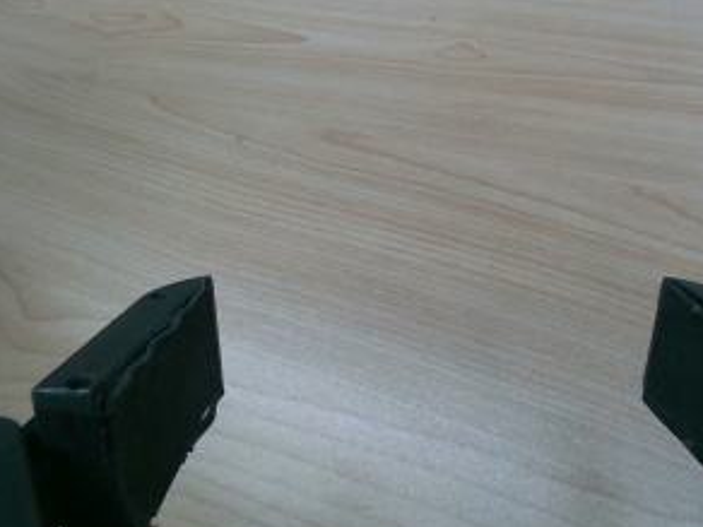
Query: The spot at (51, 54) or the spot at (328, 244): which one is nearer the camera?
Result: The spot at (328, 244).
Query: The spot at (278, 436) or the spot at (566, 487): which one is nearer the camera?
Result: The spot at (566, 487).
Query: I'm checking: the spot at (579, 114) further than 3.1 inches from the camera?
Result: Yep.
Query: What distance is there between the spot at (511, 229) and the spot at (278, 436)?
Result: Approximately 4.0 inches.
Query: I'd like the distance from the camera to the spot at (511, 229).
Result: Approximately 7.0 inches.
